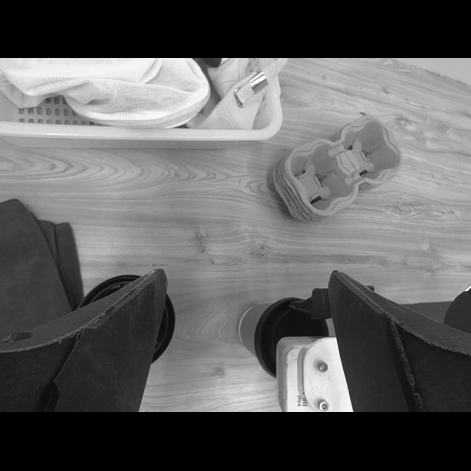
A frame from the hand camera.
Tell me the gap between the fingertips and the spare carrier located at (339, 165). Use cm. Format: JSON {"result_cm": 35.7}
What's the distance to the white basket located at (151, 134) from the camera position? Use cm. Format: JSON {"result_cm": 32.9}
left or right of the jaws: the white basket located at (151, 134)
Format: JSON {"result": "left"}
